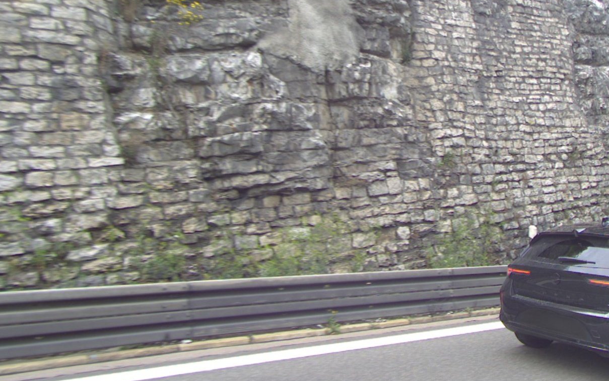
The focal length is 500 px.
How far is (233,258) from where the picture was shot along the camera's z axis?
657cm

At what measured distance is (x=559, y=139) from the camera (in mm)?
11295

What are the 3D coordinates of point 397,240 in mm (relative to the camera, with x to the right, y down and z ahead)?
(1624, 832, 8441)

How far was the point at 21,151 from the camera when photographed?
632 cm

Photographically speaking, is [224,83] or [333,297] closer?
[333,297]

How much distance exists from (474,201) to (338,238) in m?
3.22

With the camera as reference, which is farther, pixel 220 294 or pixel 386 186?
pixel 386 186

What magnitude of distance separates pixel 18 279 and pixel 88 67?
2.74 meters

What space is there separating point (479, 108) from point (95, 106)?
7.27 metres

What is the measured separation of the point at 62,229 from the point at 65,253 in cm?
29

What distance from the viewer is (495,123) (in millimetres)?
10331

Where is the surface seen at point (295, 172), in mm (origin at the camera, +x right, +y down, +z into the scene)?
(-115, -257, 7672)

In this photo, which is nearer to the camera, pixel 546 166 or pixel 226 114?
pixel 226 114

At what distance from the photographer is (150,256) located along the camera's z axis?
6.15 metres

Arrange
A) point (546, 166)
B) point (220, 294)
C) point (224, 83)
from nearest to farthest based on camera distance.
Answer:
point (220, 294) → point (224, 83) → point (546, 166)

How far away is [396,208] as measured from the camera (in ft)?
28.3

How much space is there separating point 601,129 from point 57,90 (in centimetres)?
1203

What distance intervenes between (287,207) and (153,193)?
1.96m

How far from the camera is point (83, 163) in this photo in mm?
6601

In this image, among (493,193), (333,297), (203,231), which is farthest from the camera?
(493,193)

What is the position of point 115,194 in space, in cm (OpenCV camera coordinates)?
(-240, 5, 662)

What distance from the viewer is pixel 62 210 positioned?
246 inches

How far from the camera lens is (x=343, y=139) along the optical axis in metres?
8.52
